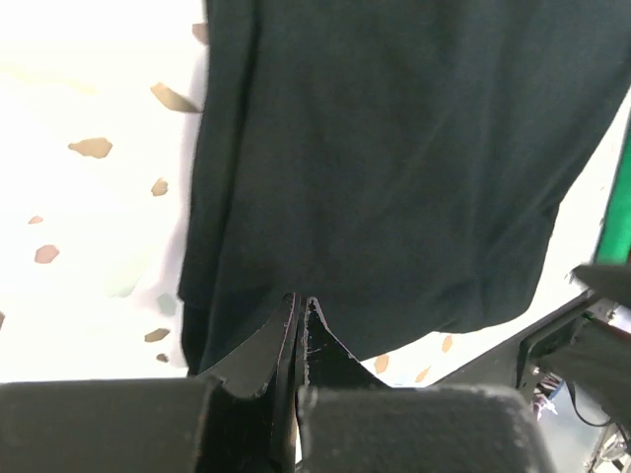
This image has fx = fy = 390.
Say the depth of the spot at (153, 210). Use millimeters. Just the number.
143

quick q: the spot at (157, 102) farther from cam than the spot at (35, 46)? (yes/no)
Yes

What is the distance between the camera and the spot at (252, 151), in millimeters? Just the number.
133

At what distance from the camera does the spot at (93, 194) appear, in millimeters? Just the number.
130

